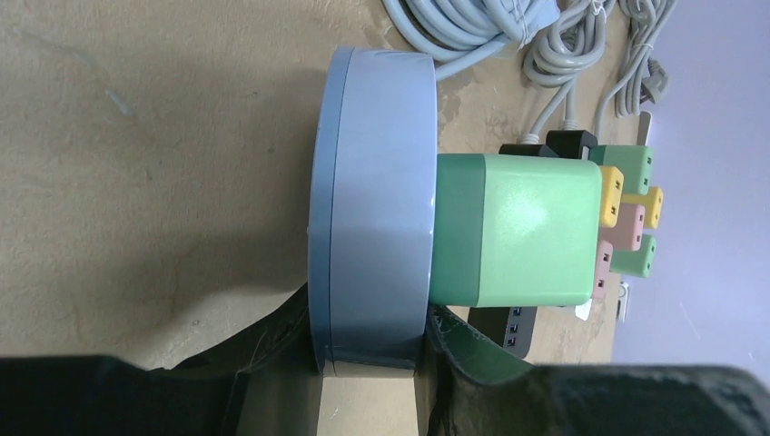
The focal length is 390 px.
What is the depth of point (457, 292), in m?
0.100
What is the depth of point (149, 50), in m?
0.124
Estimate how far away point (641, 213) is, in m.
0.329
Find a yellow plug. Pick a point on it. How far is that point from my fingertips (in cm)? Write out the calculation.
Where the fingertips would meet: pixel (370, 288), depth: about 14.8 cm
Yellow plug: pixel (610, 173), depth: about 26.0 cm
Ahead = object depth - fingertip depth = 26.0 - 14.8 = 11.2 cm
Right of the fingertips: about 15.5 cm
Down from the fingertips: about -5.8 cm
Straight-line distance = sqrt(ahead^2 + right^2 + down^2) = sqrt(11.2^2 + 15.5^2 + (-5.8)^2) = 20.0 cm
